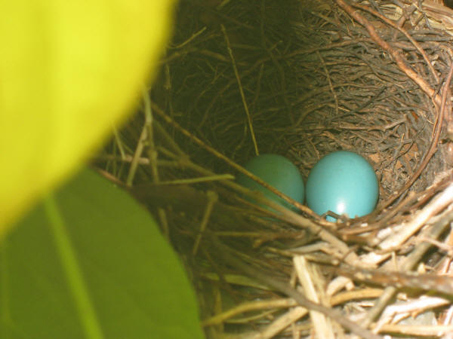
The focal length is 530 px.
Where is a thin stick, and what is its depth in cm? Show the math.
Pixel: (240, 88)
Edges: (222, 25), (258, 154)
Apparent size = sqrt((258 - 222)**2 + (154 - 25)**2) = 134 px
True size ~ 4.1 cm
Distance from the camera = focal length * true size / apparent size = 530 * 4.1 / 134 = 16.2 cm
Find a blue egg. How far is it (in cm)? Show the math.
Pixel: (342, 185)
Edges: (306, 184), (378, 186)
Apparent size = sqrt((378 - 306)**2 + (186 - 184)**2) = 72 px
True size ~ 2.1 cm
Distance from the camera = focal length * true size / apparent size = 530 * 2.1 / 72 = 15.5 cm
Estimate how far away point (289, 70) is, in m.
0.17
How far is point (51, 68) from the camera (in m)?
0.07
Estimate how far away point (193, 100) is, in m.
0.16
